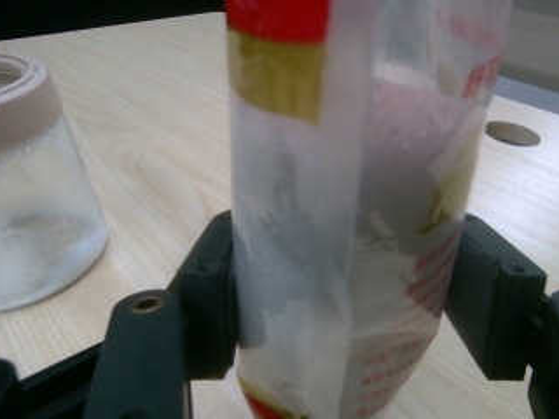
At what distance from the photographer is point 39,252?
16.8 cm

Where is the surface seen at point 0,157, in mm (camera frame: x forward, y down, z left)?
(142, -18, 99)

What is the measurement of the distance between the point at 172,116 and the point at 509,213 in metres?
0.280

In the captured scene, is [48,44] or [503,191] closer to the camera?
[503,191]

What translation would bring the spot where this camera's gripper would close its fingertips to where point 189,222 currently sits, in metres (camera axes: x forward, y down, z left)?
(0.116, 0.001, 0.069)

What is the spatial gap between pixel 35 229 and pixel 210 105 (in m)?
0.228

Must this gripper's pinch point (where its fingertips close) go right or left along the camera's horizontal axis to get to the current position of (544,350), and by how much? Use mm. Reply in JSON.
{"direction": "right", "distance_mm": 29}

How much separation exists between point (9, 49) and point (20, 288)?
1.498 ft

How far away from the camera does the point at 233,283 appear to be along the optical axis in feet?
0.236

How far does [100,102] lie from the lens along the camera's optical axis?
14.61 inches

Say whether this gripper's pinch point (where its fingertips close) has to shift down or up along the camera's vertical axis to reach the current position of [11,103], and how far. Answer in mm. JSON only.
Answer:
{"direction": "up", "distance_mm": 44}

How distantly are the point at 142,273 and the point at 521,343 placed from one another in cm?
17.1

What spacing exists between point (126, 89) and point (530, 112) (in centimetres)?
39.9

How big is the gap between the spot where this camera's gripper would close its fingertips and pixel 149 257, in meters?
0.127

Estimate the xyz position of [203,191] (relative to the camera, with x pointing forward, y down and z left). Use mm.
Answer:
(252, -12, 49)

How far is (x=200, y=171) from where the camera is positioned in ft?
0.891

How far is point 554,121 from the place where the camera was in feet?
1.088

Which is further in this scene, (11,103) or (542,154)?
(542,154)

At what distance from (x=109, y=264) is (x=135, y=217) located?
0.128 ft

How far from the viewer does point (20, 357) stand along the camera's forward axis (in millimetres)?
162

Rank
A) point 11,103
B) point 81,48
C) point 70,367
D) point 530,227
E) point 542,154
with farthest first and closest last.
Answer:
point 81,48, point 542,154, point 530,227, point 11,103, point 70,367

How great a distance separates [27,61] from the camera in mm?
169

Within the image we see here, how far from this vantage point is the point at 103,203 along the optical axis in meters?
0.244

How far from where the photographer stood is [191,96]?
14.84 inches

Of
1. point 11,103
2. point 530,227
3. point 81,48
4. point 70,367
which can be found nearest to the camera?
point 70,367

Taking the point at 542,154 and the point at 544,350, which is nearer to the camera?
the point at 544,350

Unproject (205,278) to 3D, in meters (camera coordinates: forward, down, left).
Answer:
(0.069, 0.012, 0.013)
